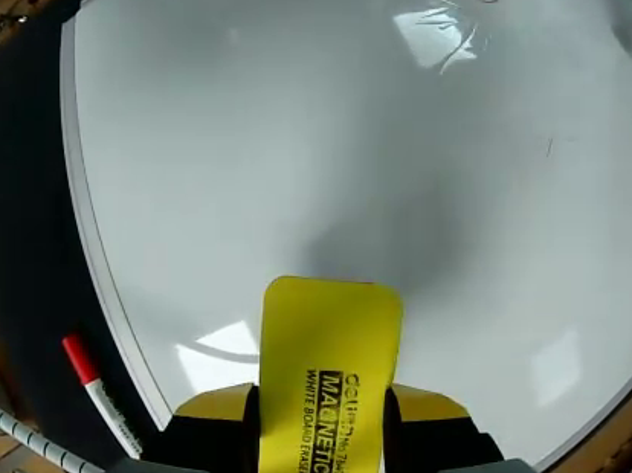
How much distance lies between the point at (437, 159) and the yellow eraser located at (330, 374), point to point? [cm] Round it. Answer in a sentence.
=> Going straight from the point at (437, 159) to the yellow eraser located at (330, 374) covers 15cm.
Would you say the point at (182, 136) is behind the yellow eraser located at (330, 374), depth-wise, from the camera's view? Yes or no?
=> yes
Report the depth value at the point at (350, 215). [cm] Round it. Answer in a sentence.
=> Along the camera's viewing axis, the point at (350, 215) is 19cm out.
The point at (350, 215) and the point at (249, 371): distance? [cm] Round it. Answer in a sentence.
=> The actual distance between the point at (350, 215) and the point at (249, 371) is close to 11cm.
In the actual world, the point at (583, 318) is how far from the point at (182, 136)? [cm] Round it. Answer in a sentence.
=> The segment joining the point at (583, 318) and the point at (182, 136) has a length of 33cm.
